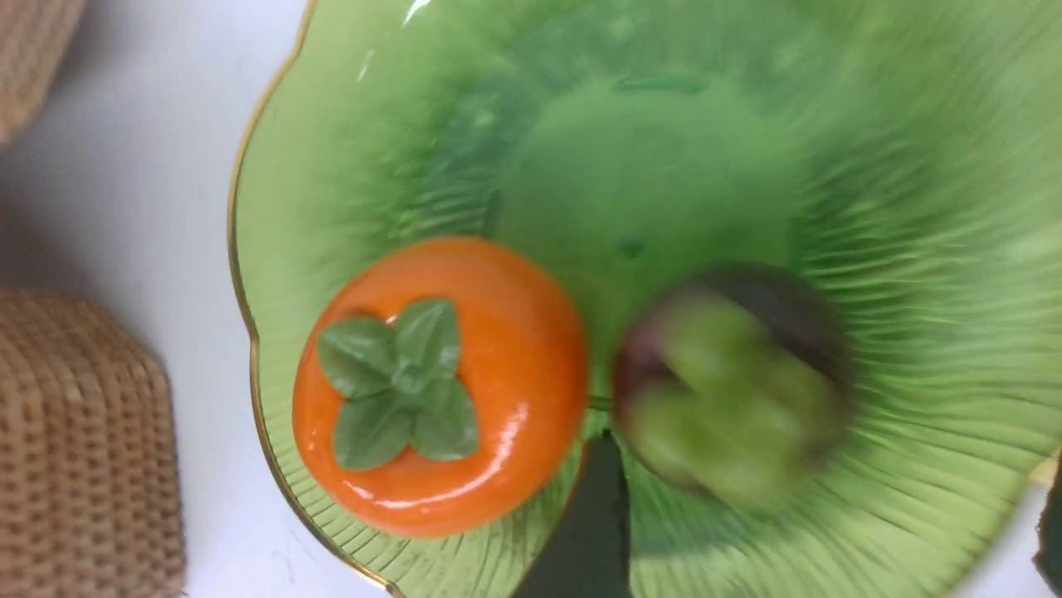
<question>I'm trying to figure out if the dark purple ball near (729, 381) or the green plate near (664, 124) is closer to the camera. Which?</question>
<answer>The dark purple ball is nearer.</answer>
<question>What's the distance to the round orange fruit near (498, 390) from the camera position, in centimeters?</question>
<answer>It's about 19.5 cm away.</answer>
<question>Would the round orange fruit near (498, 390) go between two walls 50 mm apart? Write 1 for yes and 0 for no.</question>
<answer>0</answer>
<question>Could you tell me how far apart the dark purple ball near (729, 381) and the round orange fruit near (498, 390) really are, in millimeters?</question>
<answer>Best guess: 61 mm.</answer>
